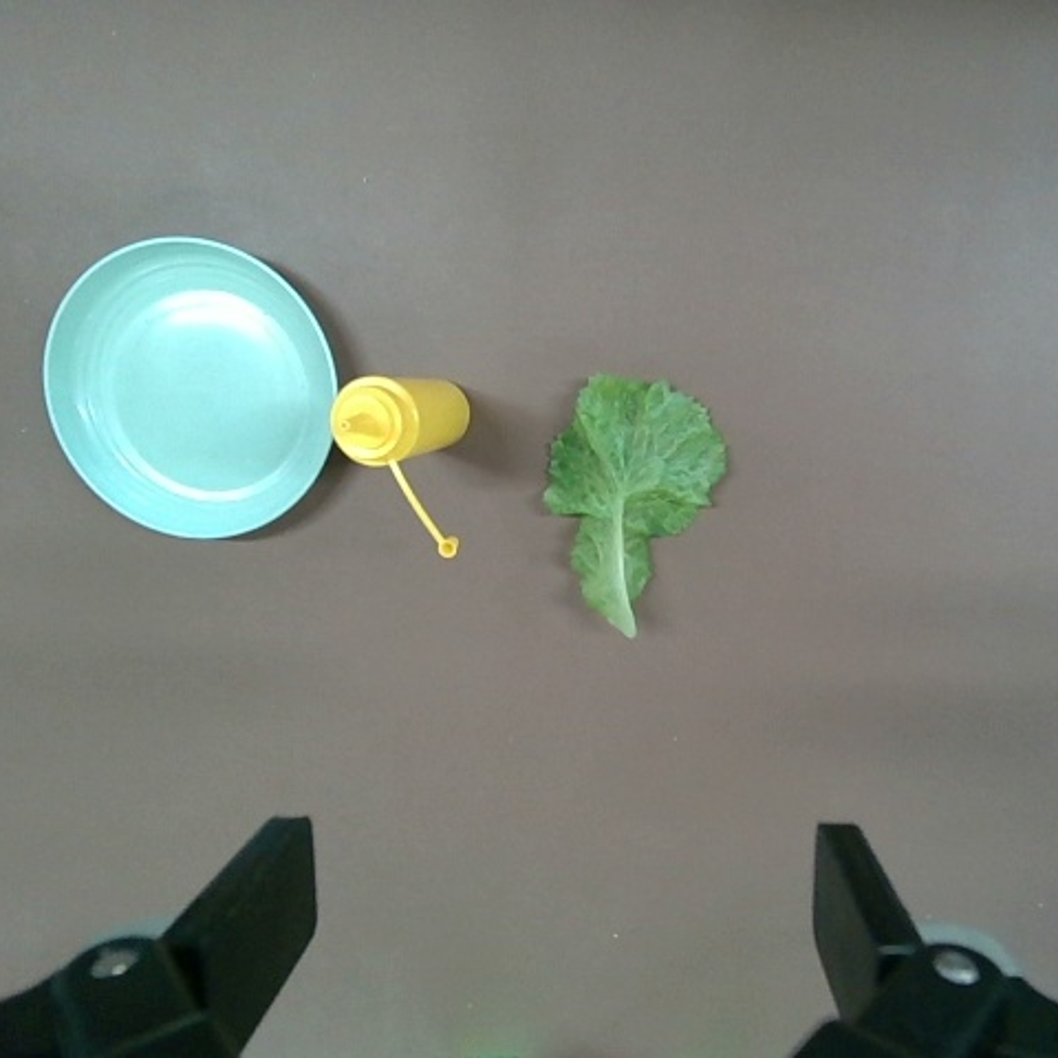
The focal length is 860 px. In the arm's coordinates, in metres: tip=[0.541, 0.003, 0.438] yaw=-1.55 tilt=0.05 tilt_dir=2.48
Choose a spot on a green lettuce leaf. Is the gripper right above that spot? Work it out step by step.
Green lettuce leaf: at (640, 457)
Where the gripper would land: (628, 523)
Gap right in the picture ~ 0.009 m
Gap up in the picture ~ 0.045 m
Picture right, in the arm's axes = (cos(yaw), sin(yaw)) = (cos(-1.55), sin(-1.55)) = (0.021, -1.000)
Picture up, in the arm's axes = (-sin(yaw), cos(yaw)) = (1.000, 0.021)
Move = gap right * picture right + gap up * picture up = 0.009 * (0.021, -1.000) + 0.045 * (1.000, 0.021) = (0.045, -0.008) m
New position = tip + move = (0.541, 0.003) + (0.045, -0.008) = (0.586, -0.005) m
Length of the move = sqrt(0.045**2 + (-0.008)**2) = 0.046 m
Lined up (within 0.02 m)? 0.046 >= 0.02, so no
